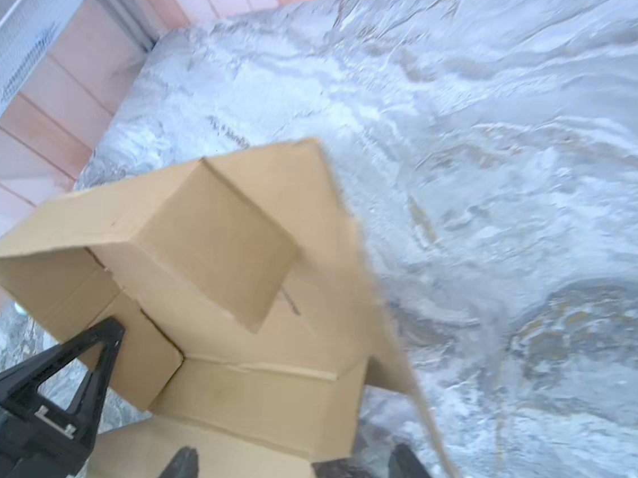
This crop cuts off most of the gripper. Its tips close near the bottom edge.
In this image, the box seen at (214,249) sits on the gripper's left.
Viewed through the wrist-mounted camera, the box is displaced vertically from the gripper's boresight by 0.027 m up.
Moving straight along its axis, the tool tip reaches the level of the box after 0.061 m.
